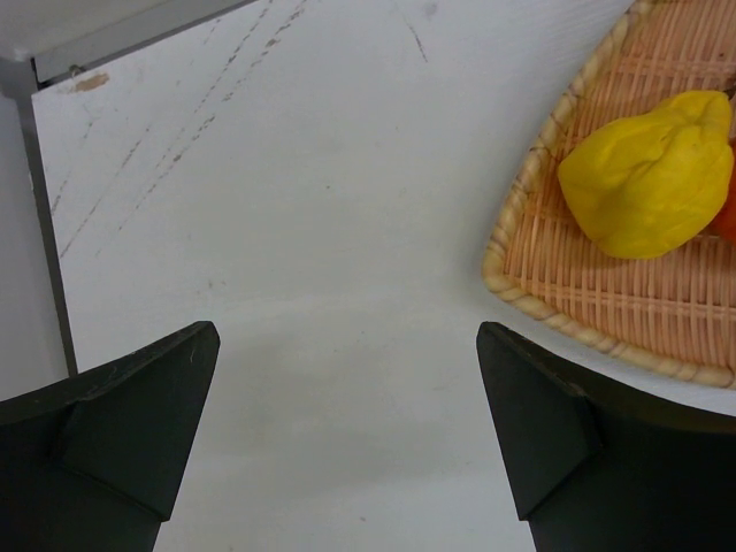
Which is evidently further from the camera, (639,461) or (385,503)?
(385,503)

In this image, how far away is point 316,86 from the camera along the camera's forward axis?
0.277 m

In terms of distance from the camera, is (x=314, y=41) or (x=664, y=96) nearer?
(x=664, y=96)

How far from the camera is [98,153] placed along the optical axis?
0.320 meters

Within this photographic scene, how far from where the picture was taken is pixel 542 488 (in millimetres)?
97

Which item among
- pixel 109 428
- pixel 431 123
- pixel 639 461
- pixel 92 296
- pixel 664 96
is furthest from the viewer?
pixel 92 296

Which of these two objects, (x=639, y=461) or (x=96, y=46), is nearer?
(x=639, y=461)

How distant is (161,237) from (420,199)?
178mm

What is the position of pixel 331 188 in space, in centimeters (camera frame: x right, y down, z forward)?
(-1.7, -5.8, 27.6)

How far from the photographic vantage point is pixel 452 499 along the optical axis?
0.261 metres

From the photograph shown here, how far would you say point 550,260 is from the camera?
0.726 feet

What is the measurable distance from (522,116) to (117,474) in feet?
0.812

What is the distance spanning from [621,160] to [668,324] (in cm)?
9.5

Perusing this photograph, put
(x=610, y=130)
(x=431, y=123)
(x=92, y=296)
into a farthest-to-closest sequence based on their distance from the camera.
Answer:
1. (x=92, y=296)
2. (x=431, y=123)
3. (x=610, y=130)

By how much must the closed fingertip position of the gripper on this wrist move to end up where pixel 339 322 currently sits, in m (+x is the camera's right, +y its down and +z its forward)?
(-0.007, 0.008, 0.126)

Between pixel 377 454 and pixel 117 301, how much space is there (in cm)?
20.9

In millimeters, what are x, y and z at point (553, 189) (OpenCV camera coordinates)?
(96, -46, 221)

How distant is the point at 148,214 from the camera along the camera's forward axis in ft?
1.015

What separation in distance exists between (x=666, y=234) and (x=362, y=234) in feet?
0.502

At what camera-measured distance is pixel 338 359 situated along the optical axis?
0.276 metres

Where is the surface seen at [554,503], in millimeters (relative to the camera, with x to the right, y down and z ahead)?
(40, 45, 91)

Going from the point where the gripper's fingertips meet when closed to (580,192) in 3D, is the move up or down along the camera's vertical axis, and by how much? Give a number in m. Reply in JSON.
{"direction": "up", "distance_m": 0.055}

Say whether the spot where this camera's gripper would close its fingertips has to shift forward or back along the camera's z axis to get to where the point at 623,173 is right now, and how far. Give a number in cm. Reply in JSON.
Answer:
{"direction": "forward", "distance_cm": 2.3}

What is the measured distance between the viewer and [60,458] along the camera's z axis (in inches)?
2.96

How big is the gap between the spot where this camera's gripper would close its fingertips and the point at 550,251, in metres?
0.127

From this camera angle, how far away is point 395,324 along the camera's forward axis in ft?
0.876

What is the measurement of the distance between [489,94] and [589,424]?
221 mm
